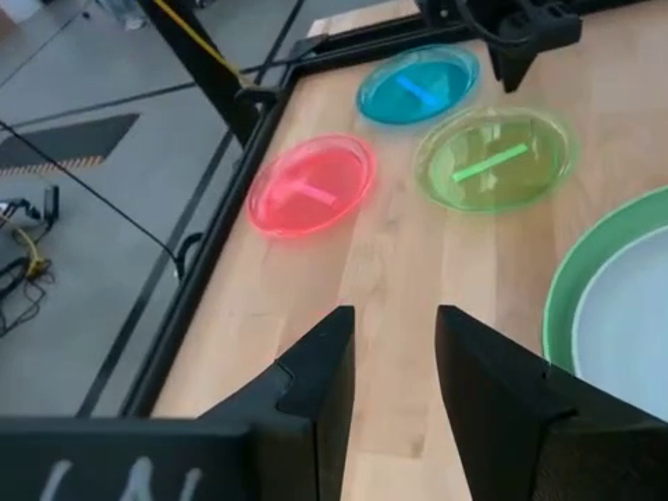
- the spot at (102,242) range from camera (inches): 103
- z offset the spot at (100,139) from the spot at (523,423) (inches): 137
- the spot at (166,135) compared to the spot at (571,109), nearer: spot at (571,109)
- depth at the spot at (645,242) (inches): 12
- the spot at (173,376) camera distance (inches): 18
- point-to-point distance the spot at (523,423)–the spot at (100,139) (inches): 158
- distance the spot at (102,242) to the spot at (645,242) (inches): 109
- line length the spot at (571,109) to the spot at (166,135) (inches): 121
